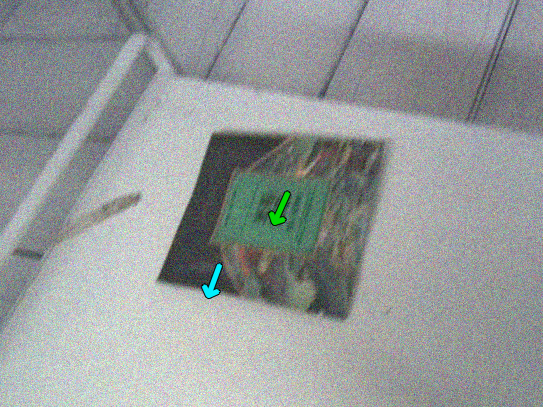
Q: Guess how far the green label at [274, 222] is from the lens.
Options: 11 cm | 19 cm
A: 19 cm
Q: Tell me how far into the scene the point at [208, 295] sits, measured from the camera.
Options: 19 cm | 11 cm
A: 19 cm
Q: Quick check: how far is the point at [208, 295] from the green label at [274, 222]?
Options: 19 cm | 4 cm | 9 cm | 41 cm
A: 4 cm
